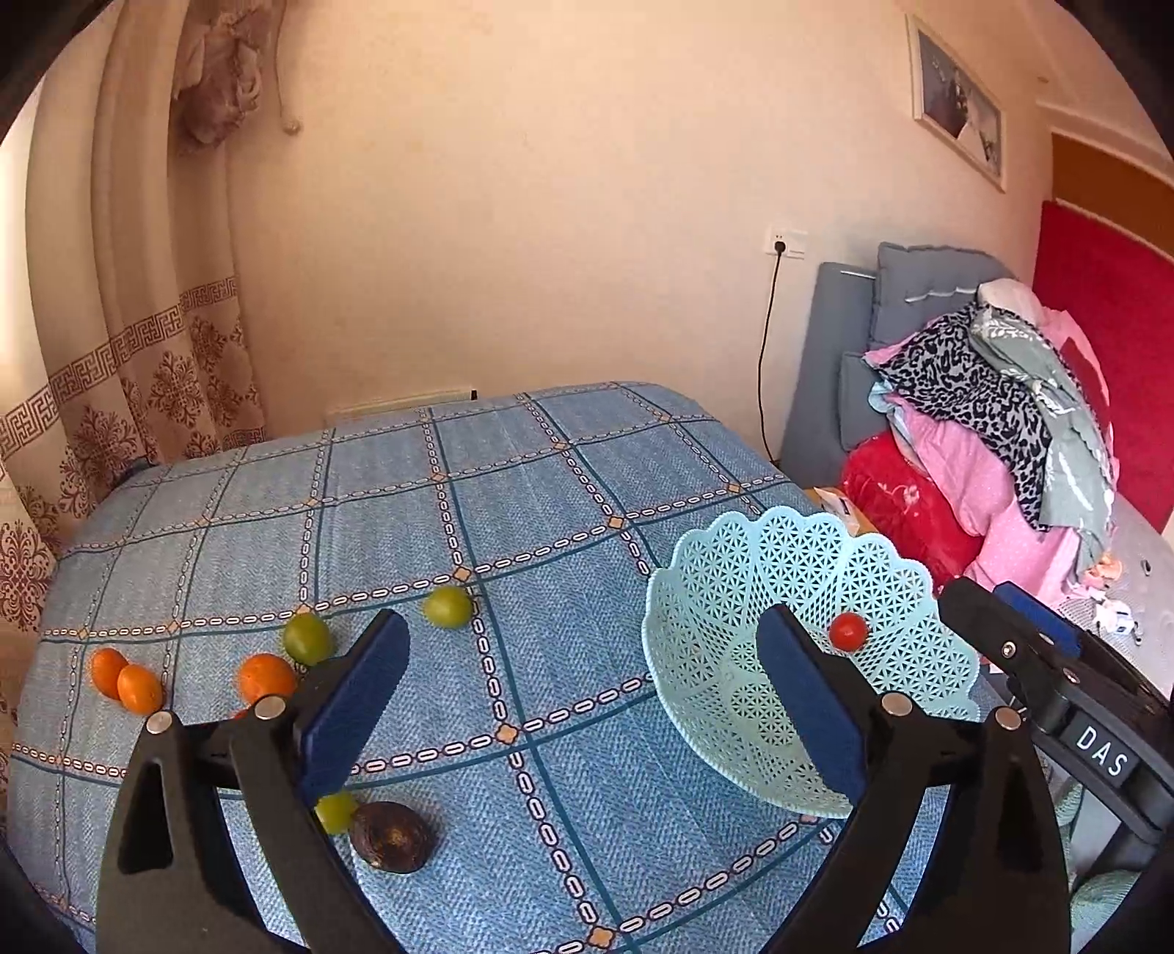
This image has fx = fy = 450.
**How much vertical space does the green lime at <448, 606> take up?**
2.2 centimetres

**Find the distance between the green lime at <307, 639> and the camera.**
23.4 centimetres

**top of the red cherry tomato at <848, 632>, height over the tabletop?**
2.8 centimetres

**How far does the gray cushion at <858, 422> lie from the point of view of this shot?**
130.1 centimetres

